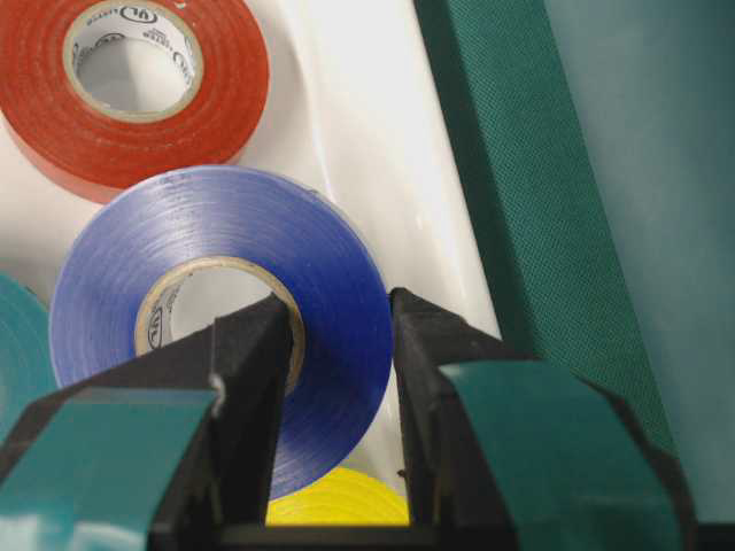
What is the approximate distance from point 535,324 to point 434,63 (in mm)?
98

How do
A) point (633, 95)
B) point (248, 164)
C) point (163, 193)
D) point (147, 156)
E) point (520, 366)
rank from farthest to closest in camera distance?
point (633, 95)
point (248, 164)
point (147, 156)
point (163, 193)
point (520, 366)

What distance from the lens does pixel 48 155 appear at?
0.654 ft

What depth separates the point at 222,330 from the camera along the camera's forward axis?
12.1 centimetres

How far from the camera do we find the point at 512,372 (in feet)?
0.325

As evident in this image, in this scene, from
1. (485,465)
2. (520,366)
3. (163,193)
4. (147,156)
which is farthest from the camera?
(147,156)

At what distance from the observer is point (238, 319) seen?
12.8cm

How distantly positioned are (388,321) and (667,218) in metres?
0.164

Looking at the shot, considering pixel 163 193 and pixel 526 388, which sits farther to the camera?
pixel 163 193

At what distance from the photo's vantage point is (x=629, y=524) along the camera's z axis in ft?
0.254

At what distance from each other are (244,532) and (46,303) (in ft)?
0.511

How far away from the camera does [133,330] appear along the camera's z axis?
0.444 feet

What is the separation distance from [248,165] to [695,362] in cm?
16.6

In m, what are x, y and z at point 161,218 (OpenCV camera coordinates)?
(-0.036, -0.012, 0.132)

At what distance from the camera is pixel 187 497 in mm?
79

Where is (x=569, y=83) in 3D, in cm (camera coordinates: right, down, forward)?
(7.7, -7.6, 27.9)

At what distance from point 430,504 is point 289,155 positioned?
149 mm

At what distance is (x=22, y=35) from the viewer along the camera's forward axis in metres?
0.203

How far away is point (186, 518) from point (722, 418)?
0.751ft

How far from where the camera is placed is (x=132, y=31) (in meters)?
0.216

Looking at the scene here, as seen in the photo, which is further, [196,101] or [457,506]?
[196,101]

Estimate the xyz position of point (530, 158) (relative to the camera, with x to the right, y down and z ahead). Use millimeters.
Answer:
(60, -46, 270)

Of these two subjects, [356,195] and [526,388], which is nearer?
[526,388]
